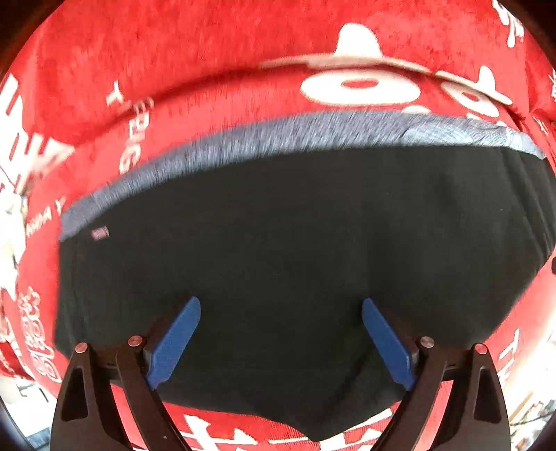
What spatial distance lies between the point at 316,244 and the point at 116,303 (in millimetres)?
142

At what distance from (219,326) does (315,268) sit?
0.060m

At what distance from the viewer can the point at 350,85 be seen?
14.5 centimetres

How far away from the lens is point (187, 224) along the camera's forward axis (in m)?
0.119

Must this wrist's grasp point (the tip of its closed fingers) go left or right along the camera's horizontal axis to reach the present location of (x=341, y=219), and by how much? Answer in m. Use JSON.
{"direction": "right", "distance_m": 0.033}

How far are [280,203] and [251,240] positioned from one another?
2.5 cm

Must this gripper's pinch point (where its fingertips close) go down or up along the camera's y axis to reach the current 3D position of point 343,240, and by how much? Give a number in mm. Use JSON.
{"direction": "up", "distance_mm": 33}

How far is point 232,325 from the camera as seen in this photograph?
106 mm

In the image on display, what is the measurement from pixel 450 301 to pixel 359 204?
0.084 m

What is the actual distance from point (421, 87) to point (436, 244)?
17.0 cm

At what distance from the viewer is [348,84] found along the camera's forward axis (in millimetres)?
145

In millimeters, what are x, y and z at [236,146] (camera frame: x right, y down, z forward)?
(-27, -57, 126)

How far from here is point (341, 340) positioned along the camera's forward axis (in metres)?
0.099

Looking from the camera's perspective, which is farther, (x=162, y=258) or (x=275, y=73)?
(x=275, y=73)

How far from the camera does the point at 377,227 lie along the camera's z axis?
10.7 centimetres

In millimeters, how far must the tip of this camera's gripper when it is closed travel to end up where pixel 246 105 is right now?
144

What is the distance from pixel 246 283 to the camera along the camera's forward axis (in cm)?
10.9

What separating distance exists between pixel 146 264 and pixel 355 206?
5.14 inches

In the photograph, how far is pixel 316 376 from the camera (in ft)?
0.317

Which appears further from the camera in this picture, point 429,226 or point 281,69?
point 281,69

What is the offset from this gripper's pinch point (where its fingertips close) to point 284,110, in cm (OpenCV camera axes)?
(0.5, -13.0, 1.3)

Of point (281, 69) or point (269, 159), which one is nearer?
point (269, 159)

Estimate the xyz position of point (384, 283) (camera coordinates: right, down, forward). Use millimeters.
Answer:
(56, 25, 102)

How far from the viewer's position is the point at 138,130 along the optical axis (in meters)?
0.162

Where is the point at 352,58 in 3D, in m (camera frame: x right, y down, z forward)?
(0.070, -0.171, 0.143)
